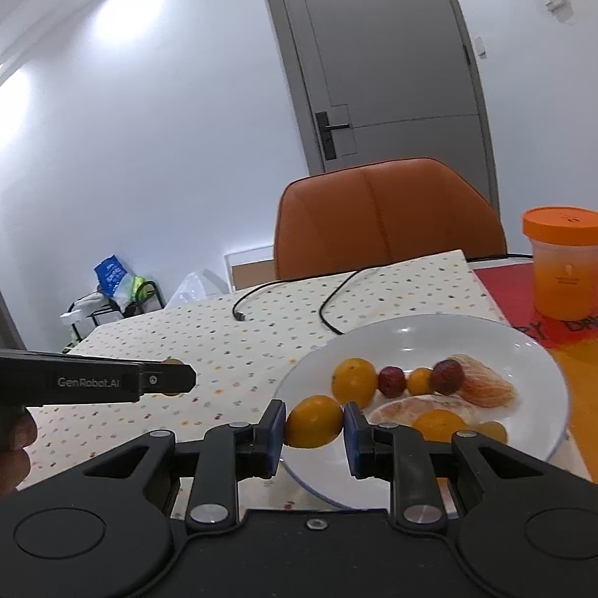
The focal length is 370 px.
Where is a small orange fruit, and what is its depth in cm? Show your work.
Pixel: (313, 423)
Endpoints: (313, 395), (313, 447)
Size in pixels = 447 - 395 = 52 px
Actual size ≈ 1.8 cm
Distance = focal length × actual size / size in pixels = 370 × 1.8 / 52 = 12.8 cm
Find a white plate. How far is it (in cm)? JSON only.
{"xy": [413, 341], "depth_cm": 30.5}
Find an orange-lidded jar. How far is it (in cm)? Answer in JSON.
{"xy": [568, 238], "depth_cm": 27.4}
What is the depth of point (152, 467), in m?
0.069
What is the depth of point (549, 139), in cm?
88.7
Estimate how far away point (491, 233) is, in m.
0.650
